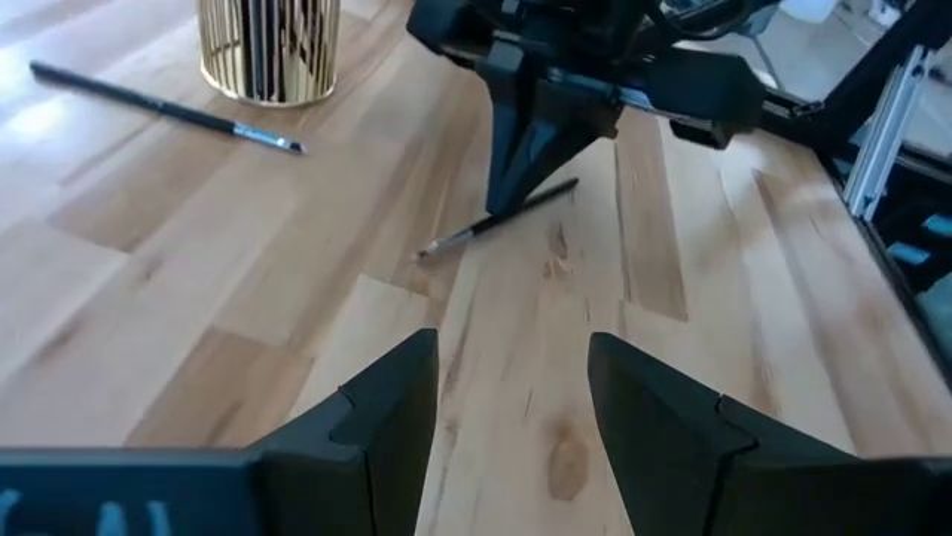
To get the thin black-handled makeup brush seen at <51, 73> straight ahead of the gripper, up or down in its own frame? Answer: Up.
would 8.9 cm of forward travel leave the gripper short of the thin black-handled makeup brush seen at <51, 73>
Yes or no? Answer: Yes.
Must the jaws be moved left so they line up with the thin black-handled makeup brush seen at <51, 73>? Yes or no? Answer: Yes.
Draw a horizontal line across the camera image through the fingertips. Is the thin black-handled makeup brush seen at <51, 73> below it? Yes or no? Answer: No.
